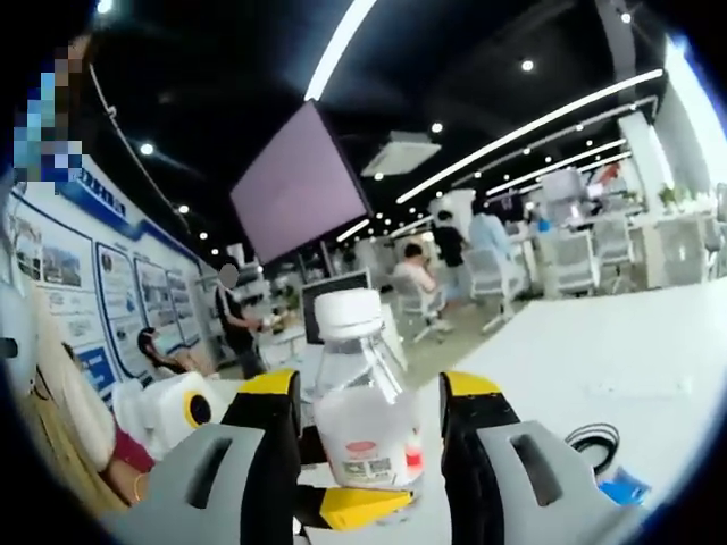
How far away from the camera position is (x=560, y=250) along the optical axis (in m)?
1.785

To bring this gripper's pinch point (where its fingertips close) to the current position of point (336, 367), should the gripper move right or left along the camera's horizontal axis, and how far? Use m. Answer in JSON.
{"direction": "left", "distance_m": 0.027}

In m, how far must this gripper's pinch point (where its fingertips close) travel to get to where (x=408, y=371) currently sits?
2.335

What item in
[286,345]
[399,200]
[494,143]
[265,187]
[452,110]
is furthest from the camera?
[399,200]

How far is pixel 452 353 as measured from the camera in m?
2.284

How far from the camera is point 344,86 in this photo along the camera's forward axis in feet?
6.383

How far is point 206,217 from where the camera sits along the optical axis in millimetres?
3498

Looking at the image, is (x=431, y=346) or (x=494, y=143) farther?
(x=494, y=143)

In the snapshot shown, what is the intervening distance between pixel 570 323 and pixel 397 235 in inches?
174.71

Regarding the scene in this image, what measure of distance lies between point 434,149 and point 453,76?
3.993ft

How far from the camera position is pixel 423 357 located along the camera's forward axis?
2459mm

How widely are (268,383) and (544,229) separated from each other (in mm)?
5087

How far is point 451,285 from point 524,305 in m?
1.053

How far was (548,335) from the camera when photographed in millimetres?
619

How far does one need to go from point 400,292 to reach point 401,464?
2.820 meters

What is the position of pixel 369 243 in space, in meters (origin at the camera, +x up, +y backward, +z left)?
(0.501, -4.890, -0.032)

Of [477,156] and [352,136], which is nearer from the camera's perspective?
[352,136]

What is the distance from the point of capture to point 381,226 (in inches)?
195.80

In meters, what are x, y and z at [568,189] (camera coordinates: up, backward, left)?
(0.995, -2.128, -2.514)

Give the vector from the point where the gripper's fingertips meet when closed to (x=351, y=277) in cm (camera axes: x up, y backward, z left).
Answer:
(2.7, -59.0, 6.1)

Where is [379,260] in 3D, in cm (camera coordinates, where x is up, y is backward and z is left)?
(15.4, -486.6, -23.8)

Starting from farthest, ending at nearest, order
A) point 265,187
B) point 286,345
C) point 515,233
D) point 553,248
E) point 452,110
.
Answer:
1. point 515,233
2. point 452,110
3. point 553,248
4. point 286,345
5. point 265,187

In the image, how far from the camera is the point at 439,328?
280.9cm

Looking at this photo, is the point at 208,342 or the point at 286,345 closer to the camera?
the point at 286,345

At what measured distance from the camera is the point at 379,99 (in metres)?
2.241

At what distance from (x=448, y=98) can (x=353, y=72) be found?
127.8 centimetres

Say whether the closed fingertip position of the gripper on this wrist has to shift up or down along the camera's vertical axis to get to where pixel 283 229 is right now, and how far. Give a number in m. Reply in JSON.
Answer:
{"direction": "up", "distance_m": 0.179}
